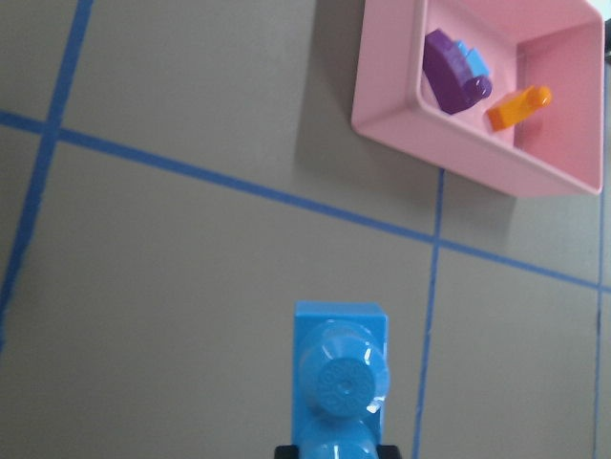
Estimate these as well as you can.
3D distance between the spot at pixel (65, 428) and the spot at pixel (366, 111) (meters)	0.36
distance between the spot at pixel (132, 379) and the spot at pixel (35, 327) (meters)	0.08
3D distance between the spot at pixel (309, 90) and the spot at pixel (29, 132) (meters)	0.25
